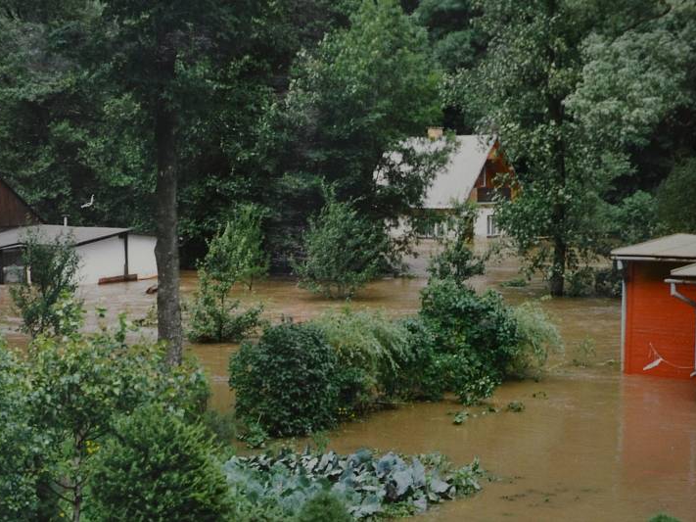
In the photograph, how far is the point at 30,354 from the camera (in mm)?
8696

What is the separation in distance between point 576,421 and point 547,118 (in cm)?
1806

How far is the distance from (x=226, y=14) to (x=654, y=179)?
1778 inches

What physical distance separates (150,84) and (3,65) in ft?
100

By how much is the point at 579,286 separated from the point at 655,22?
9.72 m

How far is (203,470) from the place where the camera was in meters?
7.91

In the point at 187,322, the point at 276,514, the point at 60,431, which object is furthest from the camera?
the point at 187,322

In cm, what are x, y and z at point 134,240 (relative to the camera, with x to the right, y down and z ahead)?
(-958, -92, 4291)

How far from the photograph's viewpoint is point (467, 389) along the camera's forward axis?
709 inches

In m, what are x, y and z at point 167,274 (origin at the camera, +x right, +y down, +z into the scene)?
(-3.57, 0.27, 18.98)

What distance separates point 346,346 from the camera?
53.2 feet

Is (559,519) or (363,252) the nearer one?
(559,519)

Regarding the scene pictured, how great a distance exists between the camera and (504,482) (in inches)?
512

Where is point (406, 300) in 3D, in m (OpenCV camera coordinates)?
(2.16, 1.44, 35.16)

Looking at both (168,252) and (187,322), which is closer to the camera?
(168,252)

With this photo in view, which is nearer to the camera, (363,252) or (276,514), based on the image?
(276,514)

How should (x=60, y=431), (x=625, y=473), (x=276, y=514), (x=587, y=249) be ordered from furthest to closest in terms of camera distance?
1. (x=587, y=249)
2. (x=625, y=473)
3. (x=276, y=514)
4. (x=60, y=431)

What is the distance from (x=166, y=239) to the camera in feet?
61.8

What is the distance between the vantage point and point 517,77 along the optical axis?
32.1 m

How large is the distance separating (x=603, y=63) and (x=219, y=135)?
1877 cm

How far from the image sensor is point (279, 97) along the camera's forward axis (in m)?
41.8

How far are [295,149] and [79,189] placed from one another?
47.1ft

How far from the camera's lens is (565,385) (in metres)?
19.7
